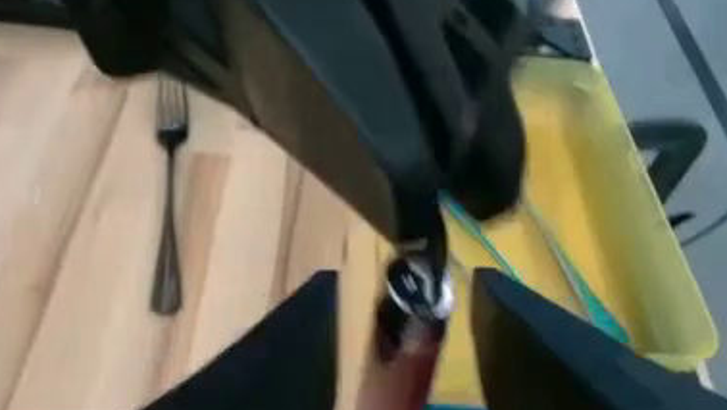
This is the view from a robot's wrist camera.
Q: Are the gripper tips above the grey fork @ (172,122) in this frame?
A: No.
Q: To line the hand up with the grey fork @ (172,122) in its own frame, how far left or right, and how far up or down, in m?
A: Left by 0.153 m / down by 0.069 m.
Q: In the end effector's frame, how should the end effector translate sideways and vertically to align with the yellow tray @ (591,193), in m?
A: Right by 0.173 m / down by 0.120 m.
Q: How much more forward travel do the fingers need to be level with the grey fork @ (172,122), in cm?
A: 37.5 cm.
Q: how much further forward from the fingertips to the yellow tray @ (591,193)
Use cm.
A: 35.5 cm.
